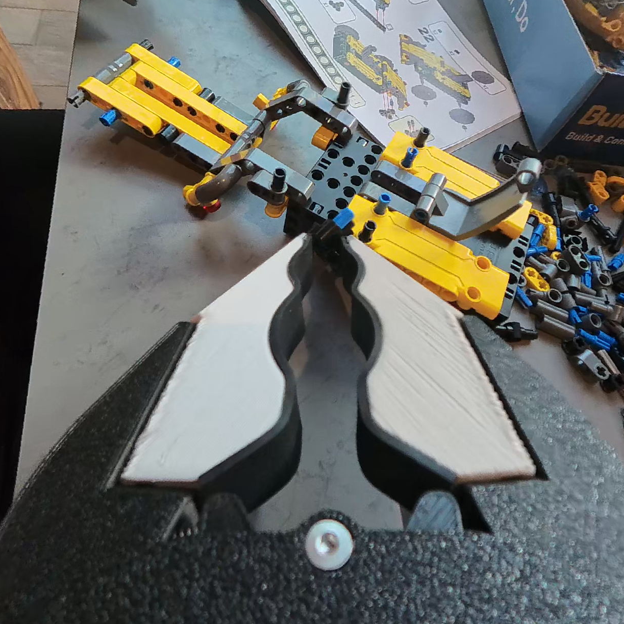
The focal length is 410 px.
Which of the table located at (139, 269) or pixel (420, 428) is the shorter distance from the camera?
Pixel (420, 428)

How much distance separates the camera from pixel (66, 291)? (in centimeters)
About 17.1 centimeters

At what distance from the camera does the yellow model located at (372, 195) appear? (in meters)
About 0.170 meters

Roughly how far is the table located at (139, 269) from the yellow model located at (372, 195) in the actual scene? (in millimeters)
About 105 millimeters

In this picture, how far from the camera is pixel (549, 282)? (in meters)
About 0.203 meters

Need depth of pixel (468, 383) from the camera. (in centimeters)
About 8.0 centimeters

